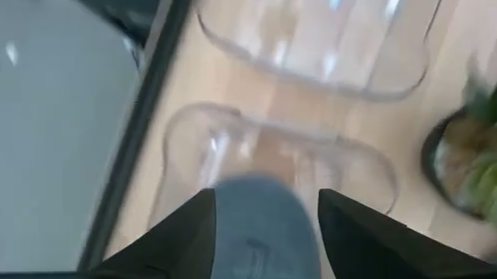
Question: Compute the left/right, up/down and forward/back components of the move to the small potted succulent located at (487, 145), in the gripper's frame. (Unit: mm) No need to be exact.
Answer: 175 mm to the right, 27 mm down and 124 mm forward.

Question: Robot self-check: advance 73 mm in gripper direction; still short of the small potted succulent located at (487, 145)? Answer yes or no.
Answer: Yes.

